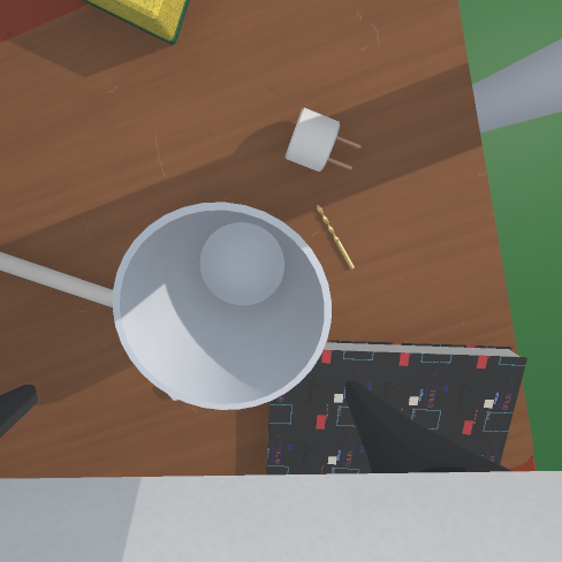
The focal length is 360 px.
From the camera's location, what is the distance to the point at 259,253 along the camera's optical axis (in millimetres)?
247

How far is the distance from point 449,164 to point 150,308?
0.203 meters

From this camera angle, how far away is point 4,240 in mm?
245

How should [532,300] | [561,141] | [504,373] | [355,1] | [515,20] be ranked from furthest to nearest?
[532,300], [561,141], [515,20], [504,373], [355,1]

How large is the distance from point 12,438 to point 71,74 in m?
0.276

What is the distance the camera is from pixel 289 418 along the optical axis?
0.863 ft

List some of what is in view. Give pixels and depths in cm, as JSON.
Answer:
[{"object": "plug", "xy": [316, 141], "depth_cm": 20.8}, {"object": "cup", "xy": [221, 305], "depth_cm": 24.7}, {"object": "book", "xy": [408, 380], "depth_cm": 25.7}, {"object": "marker", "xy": [46, 276], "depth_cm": 24.0}]

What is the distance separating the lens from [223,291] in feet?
0.829

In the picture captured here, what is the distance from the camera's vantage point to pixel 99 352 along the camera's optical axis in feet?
0.875

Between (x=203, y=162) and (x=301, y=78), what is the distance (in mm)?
78

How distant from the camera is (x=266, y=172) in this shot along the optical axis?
23.8 cm

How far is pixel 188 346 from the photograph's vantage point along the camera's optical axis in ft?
0.624

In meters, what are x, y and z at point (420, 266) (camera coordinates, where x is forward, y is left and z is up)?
(0.255, -0.097, 0.010)

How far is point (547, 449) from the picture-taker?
1.344 m

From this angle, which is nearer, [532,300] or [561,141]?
[561,141]

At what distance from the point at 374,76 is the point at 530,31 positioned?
3.702ft

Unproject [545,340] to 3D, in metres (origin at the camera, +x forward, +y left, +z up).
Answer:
(1.236, -0.881, -0.199)

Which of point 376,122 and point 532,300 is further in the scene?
point 532,300
